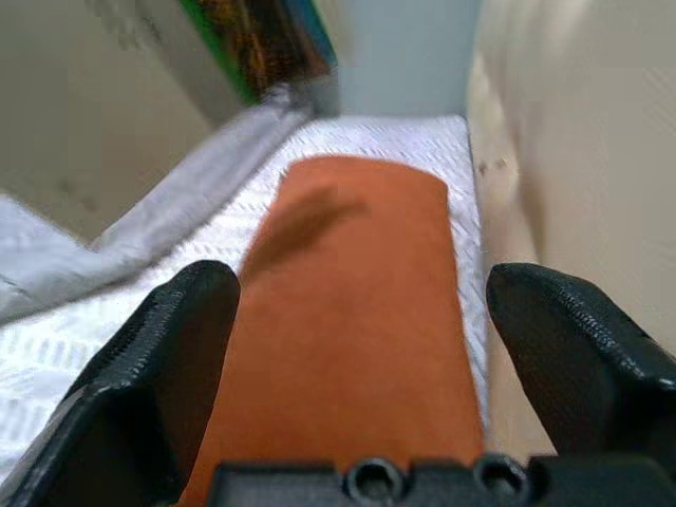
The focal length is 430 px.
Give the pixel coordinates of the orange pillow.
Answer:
(359,317)

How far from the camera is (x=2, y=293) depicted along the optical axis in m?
0.475

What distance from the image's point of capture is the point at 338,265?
1.173 feet

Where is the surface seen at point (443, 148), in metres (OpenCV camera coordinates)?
(0.209, -0.203, 0.854)

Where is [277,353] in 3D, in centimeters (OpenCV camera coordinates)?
(-4.0, 6.8, 28.4)

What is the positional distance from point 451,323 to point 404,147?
0.610 metres

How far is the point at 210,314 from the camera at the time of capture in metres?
0.084

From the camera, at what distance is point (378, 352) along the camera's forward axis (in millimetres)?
285

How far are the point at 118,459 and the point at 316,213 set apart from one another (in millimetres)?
388

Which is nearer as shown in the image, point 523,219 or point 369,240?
point 523,219

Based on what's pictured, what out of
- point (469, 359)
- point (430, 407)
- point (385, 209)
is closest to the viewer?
point (430, 407)

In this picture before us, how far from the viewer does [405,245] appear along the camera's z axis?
391mm

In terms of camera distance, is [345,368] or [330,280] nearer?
[345,368]

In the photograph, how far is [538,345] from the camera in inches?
3.28

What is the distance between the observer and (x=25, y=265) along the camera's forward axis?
520 millimetres

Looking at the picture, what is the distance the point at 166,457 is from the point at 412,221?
38.7 centimetres

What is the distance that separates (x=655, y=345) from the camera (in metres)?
0.064

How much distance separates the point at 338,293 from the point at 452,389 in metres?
0.106
